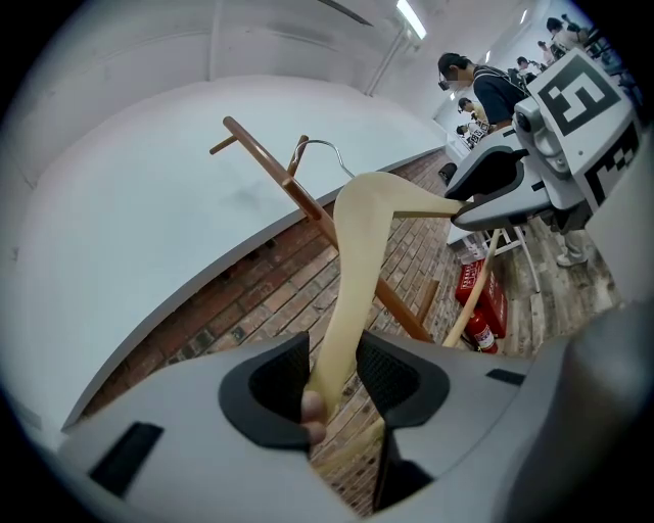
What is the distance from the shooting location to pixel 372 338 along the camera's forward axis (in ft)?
0.271

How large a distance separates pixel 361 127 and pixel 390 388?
1332 millimetres

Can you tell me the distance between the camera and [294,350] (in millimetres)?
78

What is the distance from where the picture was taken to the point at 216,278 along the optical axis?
44.8 centimetres

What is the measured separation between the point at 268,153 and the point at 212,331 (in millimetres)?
522

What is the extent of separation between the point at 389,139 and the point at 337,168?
2.631ft

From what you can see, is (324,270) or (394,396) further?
(324,270)

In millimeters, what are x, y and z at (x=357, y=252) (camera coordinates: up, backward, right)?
(4, -96, 18)

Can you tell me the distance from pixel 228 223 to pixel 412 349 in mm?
469

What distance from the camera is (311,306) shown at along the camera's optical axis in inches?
20.30

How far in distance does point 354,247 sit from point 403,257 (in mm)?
742

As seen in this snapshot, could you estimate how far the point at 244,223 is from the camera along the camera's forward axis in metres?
0.394

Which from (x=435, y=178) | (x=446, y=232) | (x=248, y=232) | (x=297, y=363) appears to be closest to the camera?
(x=297, y=363)

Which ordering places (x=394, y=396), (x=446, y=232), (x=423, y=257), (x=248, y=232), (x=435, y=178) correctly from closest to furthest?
(x=394, y=396)
(x=248, y=232)
(x=423, y=257)
(x=446, y=232)
(x=435, y=178)

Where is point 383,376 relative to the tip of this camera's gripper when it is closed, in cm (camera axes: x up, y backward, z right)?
(-0.8, 4.3, 2.1)

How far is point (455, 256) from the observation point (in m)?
0.926

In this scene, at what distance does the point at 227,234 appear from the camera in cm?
36.7

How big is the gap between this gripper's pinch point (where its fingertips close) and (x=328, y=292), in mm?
448

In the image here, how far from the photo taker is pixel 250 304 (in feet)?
1.499

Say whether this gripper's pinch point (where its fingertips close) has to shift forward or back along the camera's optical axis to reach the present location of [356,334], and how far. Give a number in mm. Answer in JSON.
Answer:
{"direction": "back", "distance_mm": 23}

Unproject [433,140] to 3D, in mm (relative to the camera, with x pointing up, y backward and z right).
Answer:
(1872, -1787, 1654)

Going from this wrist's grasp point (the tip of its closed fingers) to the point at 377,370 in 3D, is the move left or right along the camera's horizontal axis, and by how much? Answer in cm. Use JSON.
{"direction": "right", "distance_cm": 1.9}

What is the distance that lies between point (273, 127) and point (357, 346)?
899 millimetres

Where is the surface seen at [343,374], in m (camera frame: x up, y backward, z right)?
(-0.074, -0.085, 0.010)

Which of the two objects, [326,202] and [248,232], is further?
[326,202]

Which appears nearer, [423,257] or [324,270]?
[324,270]

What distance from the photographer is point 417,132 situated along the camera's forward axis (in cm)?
152.5
